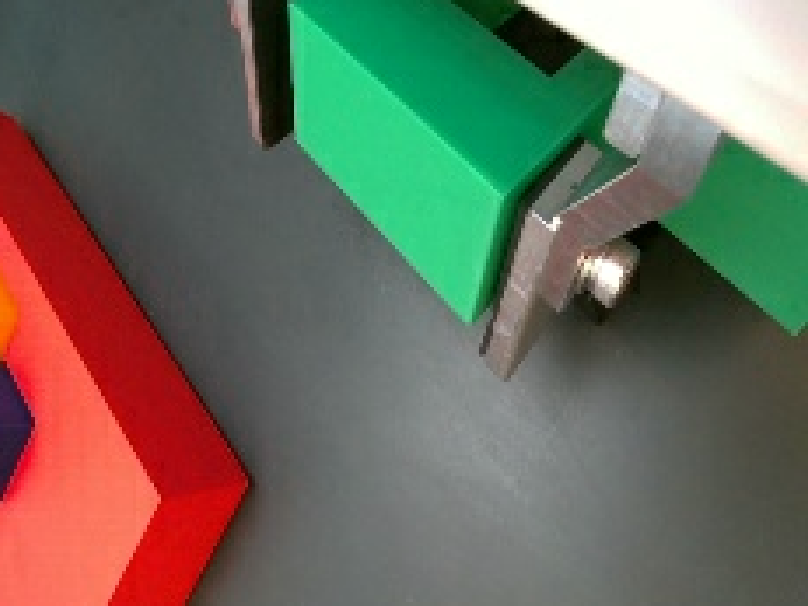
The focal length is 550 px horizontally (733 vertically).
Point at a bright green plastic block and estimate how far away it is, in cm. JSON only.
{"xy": [404, 92], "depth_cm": 11.0}
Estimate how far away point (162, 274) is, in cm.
26.3
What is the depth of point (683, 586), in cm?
16.0
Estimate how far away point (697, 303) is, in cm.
16.4
